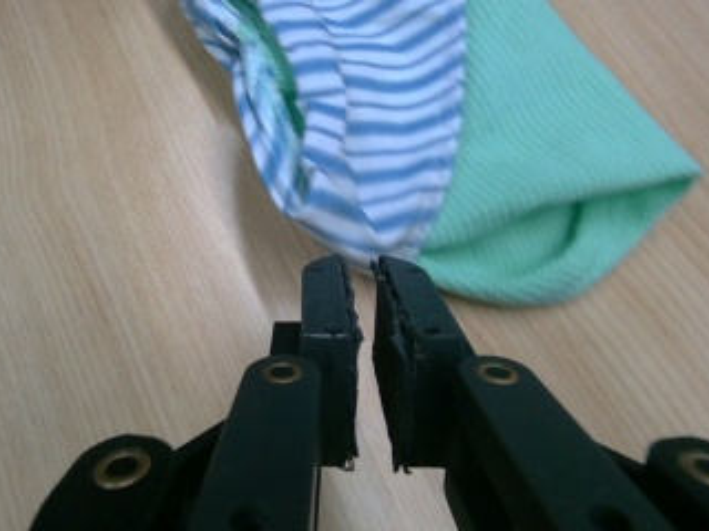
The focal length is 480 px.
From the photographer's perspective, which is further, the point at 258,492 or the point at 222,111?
the point at 222,111

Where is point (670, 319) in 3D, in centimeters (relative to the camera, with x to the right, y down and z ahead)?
(10.5, 1.8, 16.8)

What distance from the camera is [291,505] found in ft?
0.15

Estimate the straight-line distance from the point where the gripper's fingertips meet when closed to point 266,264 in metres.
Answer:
0.04

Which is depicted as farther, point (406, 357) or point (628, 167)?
point (628, 167)

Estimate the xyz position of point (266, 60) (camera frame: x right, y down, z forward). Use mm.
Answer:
(-27, -64, 147)

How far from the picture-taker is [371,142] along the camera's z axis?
0.514 ft

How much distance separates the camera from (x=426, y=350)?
73 millimetres

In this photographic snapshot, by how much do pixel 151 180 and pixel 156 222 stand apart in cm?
1.5

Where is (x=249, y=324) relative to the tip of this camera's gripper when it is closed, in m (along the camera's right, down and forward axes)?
(-0.030, 0.010, 0.022)

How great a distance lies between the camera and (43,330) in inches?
4.79

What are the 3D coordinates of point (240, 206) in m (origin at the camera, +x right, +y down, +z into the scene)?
(-0.036, -0.018, 0.148)

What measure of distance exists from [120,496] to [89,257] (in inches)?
3.95

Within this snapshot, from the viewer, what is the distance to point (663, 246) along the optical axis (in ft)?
0.59

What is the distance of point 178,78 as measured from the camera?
0.16m

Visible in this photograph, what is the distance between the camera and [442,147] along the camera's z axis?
0.16m

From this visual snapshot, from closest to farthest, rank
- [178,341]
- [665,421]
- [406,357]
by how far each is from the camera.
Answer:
[406,357], [178,341], [665,421]

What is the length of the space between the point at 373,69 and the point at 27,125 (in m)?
0.12

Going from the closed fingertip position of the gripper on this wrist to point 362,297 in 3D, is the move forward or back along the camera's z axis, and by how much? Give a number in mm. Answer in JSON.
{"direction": "forward", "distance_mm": 26}

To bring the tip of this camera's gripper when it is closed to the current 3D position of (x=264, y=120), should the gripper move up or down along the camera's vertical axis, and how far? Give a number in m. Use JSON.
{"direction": "up", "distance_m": 0.042}

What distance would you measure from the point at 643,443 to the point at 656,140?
9.8cm

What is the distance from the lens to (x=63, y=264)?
130 mm

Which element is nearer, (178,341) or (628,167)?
(178,341)

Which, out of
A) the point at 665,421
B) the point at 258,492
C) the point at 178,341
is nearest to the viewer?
the point at 258,492

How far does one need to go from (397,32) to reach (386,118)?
0.04m

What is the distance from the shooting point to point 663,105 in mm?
207

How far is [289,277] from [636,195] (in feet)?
0.40
